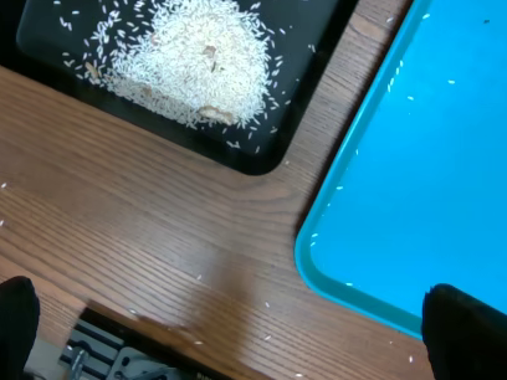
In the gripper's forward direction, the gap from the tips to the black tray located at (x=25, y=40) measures 29 centimeters.
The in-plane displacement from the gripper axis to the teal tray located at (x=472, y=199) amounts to 21 centimeters to the right and 12 centimeters down.
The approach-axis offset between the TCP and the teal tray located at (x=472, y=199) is 23 centimeters.
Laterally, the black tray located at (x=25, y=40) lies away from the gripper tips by 18 centimeters to the left.
